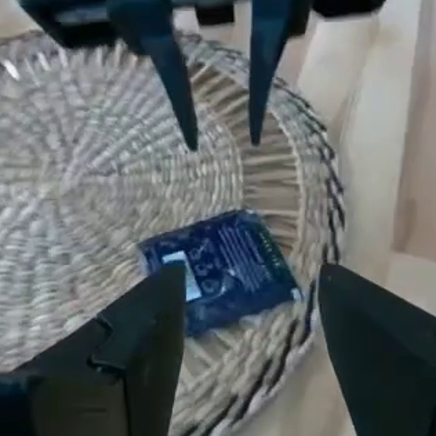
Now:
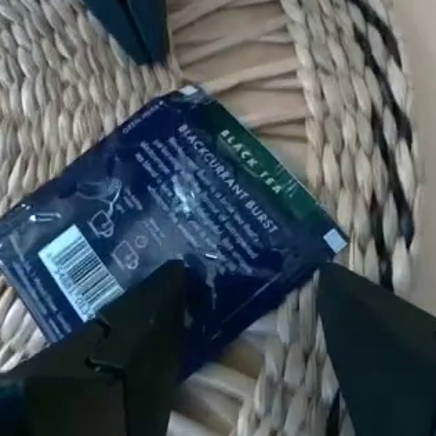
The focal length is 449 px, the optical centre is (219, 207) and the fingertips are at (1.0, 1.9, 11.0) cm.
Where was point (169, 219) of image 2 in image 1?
[225, 261]
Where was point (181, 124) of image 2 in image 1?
[242, 224]
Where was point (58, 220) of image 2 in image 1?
[171, 246]
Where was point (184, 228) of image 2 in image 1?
[231, 266]
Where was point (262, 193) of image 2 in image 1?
[270, 264]
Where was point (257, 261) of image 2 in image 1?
[259, 290]
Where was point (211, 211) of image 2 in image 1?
[245, 264]
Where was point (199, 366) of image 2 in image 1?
[217, 326]
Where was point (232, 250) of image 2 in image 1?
[250, 282]
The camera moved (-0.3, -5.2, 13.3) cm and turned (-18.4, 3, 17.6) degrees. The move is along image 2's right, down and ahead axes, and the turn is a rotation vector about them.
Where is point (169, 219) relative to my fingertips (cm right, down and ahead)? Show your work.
In image 1: (225, 261)
Lens distortion: small
Corrected for the turn = (225, 261) rotated by (18.4, -3, -17.6) degrees = (195, 117)
Disparity in y = 117 - 219 = -102 px
Pixels from centre = 117 - 207 = -90 px
Depth = (focal length · move down - pixels from centre · move ahead) / disparity = (449 · (-5.2) - (-90) · 13.3) / (-102) = (-2334.8 - (-1197)) / (-102) = -1137.8 / (-102) = 11.2 cm
Right of the camera = (x - centre x) · depth / focal length = (169 - 219) · 11.2 / 449 = -1.2 cm
Down from the camera = (y - centre y) · depth / focal length = (219 - 207) · 11.2 / 449 = 0.3 cm
From the fingertips = (right, down, depth) - fingertips = (-1.2, 0.3, 11.2) - (1.0, 1.9, 11.0) = (-2.2, -1.6, 0.2) cm
Is that point where the fingertips would close? maybe
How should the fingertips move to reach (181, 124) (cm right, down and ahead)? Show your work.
In image 1: (242, 224)
Lens distortion: small
Corrected for the turn = (242, 224) rotated by (18.4, -3, -17.6) degrees = (201, 74)
Disparity in y = 74 - 124 = -50 px
Pixels from centre = 74 - 207 = -133 px
Depth = (focal length · move down - pixels from centre · move ahead) / disparity = (449 · (-5.2) - (-133) · 13.3) / (-50) = (-2334.8 - (-1768.9)) / (-50) = -565.9 / (-50) = 11.3 cm
Right of the camera = (x - centre x) · depth / focal length = (181 - 219) · 11.3 / 449 = -1.0 cm
Down from the camera = (y - centre y) · depth / focal length = (124 - 207) · 11.3 / 449 = -2.1 cm
From the fingertips = (right, down, depth) - fingertips = (-1.0, -2.1, 11.3) - (1.0, 1.9, 11.0) = (-2.0, -4.0, 0.3) cm
Is that point where the fingertips would close? no
